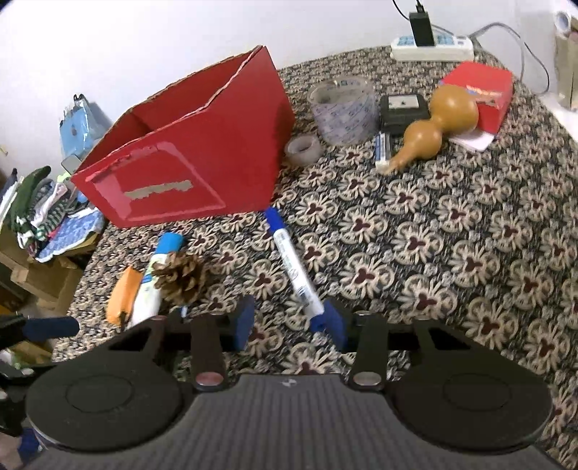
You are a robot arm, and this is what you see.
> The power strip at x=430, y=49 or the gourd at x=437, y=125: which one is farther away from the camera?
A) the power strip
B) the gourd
A
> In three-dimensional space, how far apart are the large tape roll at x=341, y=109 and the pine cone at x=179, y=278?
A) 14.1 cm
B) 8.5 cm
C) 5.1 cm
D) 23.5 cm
D
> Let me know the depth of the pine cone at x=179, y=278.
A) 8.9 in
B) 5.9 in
A
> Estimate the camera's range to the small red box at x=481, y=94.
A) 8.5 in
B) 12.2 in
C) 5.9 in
A
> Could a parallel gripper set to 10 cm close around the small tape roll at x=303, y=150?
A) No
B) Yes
B
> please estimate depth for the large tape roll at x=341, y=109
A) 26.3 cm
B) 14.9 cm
A
